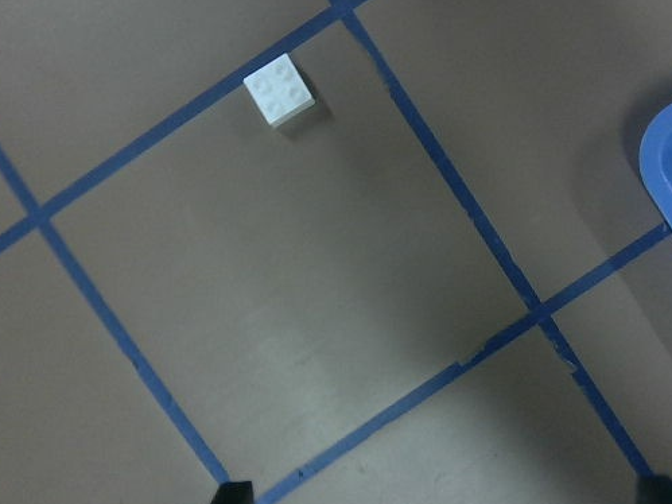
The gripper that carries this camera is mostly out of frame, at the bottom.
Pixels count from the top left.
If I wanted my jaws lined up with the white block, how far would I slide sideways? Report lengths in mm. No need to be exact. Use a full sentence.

I need to move sideways to line up with the white block, and the move is 85 mm to the left.

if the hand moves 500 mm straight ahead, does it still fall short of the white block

No.

